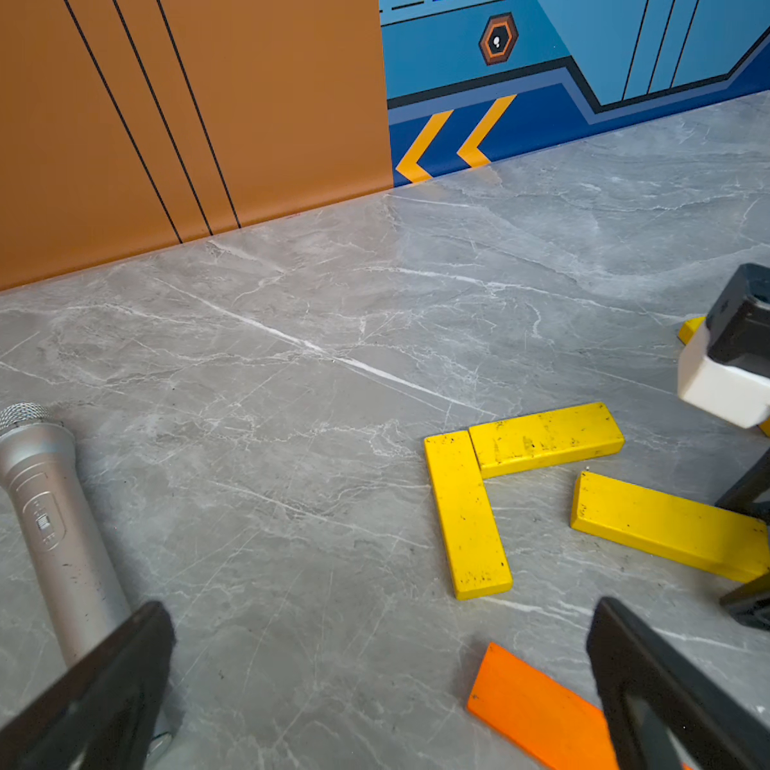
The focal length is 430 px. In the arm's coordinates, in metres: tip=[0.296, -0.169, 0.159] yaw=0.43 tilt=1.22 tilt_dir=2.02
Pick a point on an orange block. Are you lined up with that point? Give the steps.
Orange block: pixel (543, 717)
Spot straight below the gripper: (406, 719)
Error right in the picture ≈ 0.060 m
Error up in the picture ≈ -0.002 m
Picture right, in the arm's axes = (cos(yaw), sin(yaw)) = (cos(0.43), sin(0.43)) = (0.909, 0.417)
Picture up, in the arm's axes = (-sin(yaw), cos(yaw)) = (-0.417, 0.909)
Move = error right · picture right + error up · picture up = 0.060 · (0.909, 0.417) + (-0.002) · (-0.417, 0.909) = (0.055, 0.023) m
New position = tip + move = (0.296, -0.169) + (0.055, 0.023) = (0.351, -0.146) m
Distance to move = √(0.055² + 0.023²) = 0.060 m
Lined up (within 0.02 m)? 0.060 ≥ 0.02, so no
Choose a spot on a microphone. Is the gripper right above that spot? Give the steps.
Microphone: pixel (30, 444)
Spot straight below the gripper: (406, 719)
Error right in the picture ≈ -0.234 m
Error up in the picture ≈ 0.132 m
Picture right, in the arm's axes = (cos(yaw), sin(yaw)) = (cos(0.43), sin(0.43)) = (0.909, 0.417)
Picture up, in the arm's axes = (-sin(yaw), cos(yaw)) = (-0.417, 0.909)
Move = error right · picture right + error up · picture up = -0.234 · (0.909, 0.417) + 0.132 · (-0.417, 0.909) = (-0.268, 0.022) m
New position = tip + move = (0.296, -0.169) + (-0.268, 0.022) = (0.028, -0.147) m
Distance to move = √((-0.268)² + 0.022²) = 0.269 m
Lined up (within 0.02 m)? 0.269 ≥ 0.02, so no
